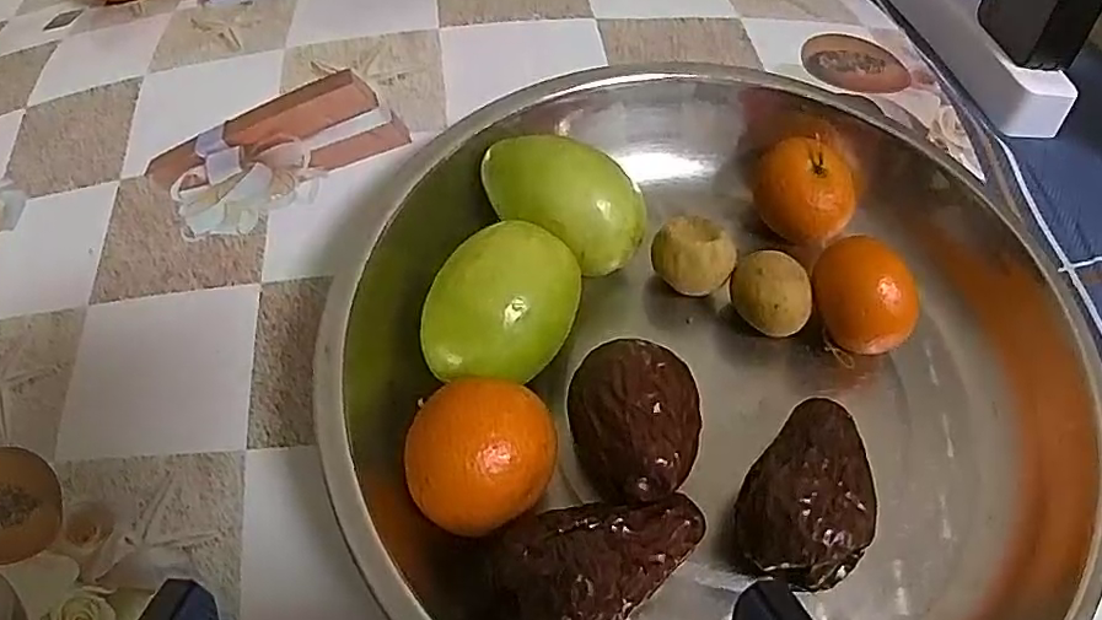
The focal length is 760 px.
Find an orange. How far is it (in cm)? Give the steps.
Pixel: (483, 438)
Edge pixels: (480, 378), (480, 534)
Span in pixels = 534 - 378 = 156 px
Physical span ~ 3.8 cm
Depth = focal length * physical span / span in pixels = 760 * 3.8 / 156 = 18.5 cm
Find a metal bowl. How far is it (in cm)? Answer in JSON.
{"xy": [988, 434], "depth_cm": 20.1}
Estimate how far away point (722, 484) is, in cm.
20.3
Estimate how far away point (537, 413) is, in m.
0.181
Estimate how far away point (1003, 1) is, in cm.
25.1
